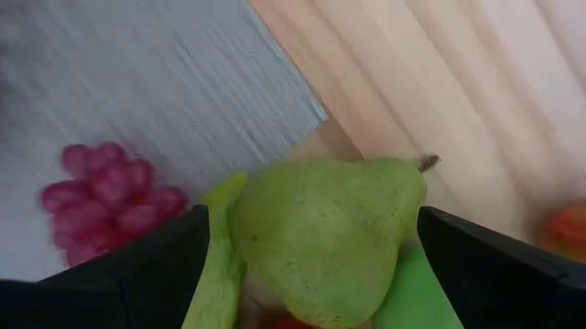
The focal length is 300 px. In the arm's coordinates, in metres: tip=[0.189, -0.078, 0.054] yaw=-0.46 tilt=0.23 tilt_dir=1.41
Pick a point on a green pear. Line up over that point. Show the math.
Green pear: pixel (325, 232)
Spot straight below the gripper: (319, 209)
Gap right in the picture: about 0.004 m
Gap up in the picture: about -0.009 m
Picture right, in the arm's axes = (cos(yaw), sin(yaw)) = (cos(-0.46), sin(-0.46)) = (0.896, -0.444)
Picture up, in the arm's axes = (-sin(yaw), cos(yaw)) = (0.444, 0.896)
Move = gap right * picture right + gap up * picture up = 0.004 * (0.896, -0.444) + (-0.009) * (0.444, 0.896) = (0.000, -0.010) m
New position = tip + move = (0.189, -0.078) + (0.000, -0.010) = (0.189, -0.088) m
Distance to move = sqrt(0.000^2 + (-0.010)^2) = 0.010 m
Lined up to begin with (within 0.02 m)? 0.010 < 0.02, so yes
